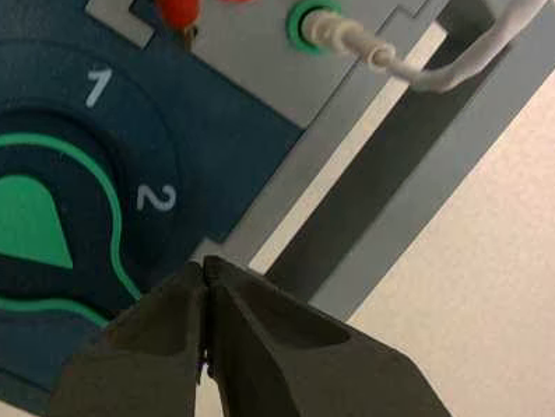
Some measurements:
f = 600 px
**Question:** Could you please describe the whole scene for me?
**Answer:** A dark blue and grey panel lies at an angle on a pale surface, with a white cable plugged into a green-ringed socket and something red near the top edge. On the left is a dark round part with green markings, next to the printed numbers 1 and 2. The dark gripper fingers reach in from the bottom of the view.

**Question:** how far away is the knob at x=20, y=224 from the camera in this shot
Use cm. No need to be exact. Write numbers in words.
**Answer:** Twelve centimetres.

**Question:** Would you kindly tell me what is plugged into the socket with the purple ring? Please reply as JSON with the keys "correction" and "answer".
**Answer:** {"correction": "The ring around the socket is green, not purple.", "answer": "A whitish plug on a white cable"}

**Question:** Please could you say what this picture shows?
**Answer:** It shows a close-up of a blue and grey panel with numbered markings and a plugged-in white cable, with dark gripper fingers in front of it.

